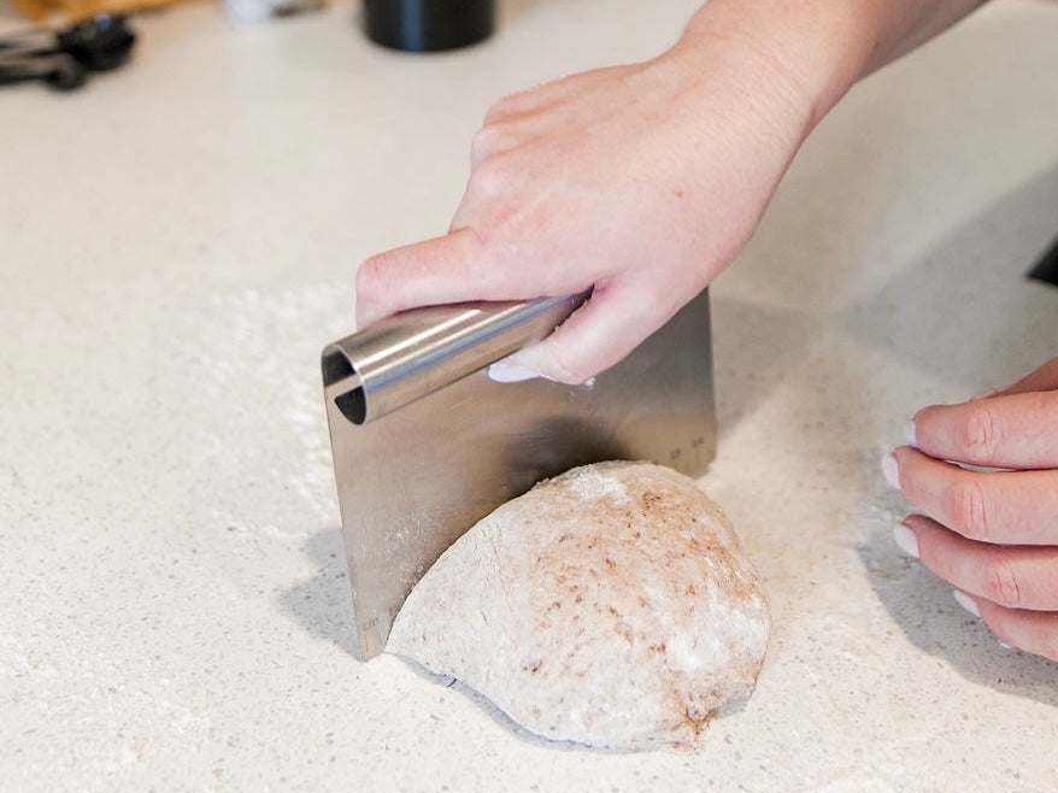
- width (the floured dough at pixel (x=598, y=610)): 11.6 cm
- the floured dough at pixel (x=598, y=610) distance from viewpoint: 66.0 cm
